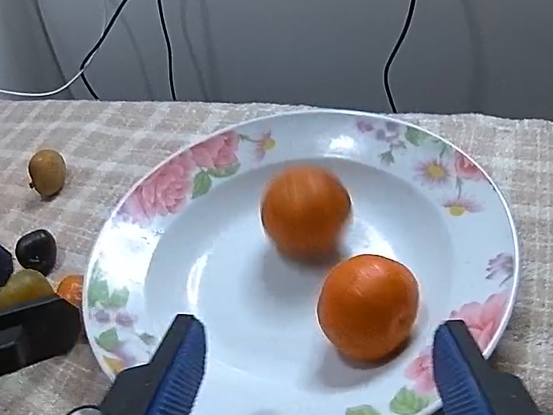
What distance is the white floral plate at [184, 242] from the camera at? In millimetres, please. about 221mm
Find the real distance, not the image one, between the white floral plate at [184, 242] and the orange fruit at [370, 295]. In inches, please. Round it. about 4in
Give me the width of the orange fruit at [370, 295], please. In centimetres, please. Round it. about 3cm
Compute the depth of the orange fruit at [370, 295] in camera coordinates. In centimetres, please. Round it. about 16cm
